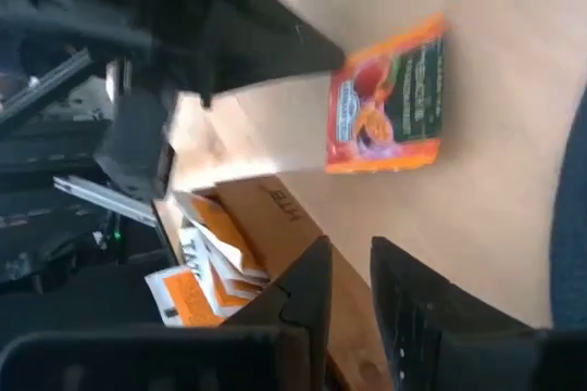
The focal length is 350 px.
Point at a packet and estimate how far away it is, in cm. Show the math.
Pixel: (386, 86)
Endpoints: (383, 169), (387, 41)
Apparent span = √((387 − 383)² + (169 − 41)²) = 128 px
True span ≈ 6.3 cm
Distance = focal length × true span ÷ apparent span = 350 × 6.3 ÷ 128 = 17.2 cm
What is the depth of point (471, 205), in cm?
15.4
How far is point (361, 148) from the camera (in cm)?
19.2
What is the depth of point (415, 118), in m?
0.163
